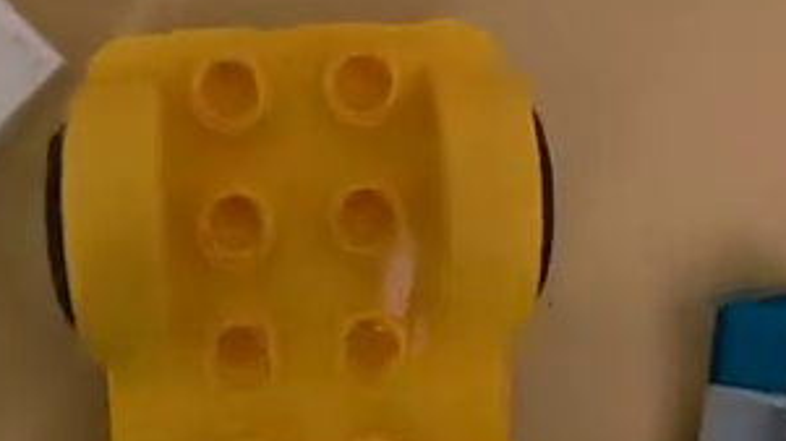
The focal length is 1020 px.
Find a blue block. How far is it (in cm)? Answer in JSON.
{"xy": [758, 350], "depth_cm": 14.4}
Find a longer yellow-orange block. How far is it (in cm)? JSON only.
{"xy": [304, 212], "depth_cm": 12.5}
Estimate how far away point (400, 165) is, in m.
0.12
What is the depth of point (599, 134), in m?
0.15
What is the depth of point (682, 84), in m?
0.15
